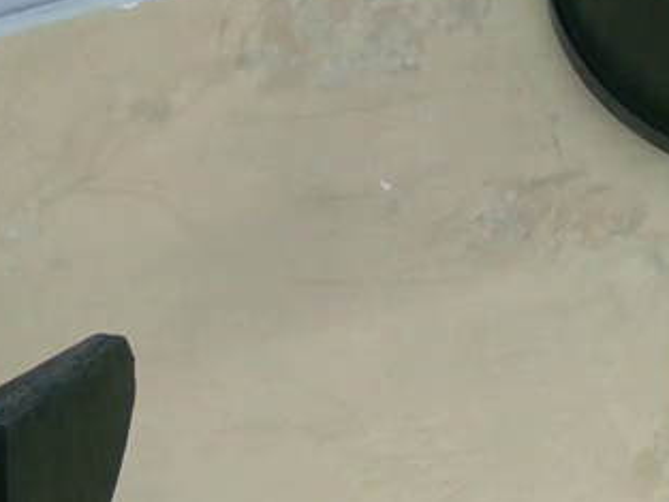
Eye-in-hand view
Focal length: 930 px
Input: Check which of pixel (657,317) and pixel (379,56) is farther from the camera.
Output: pixel (379,56)
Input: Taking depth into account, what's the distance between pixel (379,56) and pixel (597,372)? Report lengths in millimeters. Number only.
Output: 199
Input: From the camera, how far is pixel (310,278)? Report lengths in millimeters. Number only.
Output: 462
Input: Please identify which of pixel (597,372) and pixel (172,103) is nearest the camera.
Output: pixel (597,372)
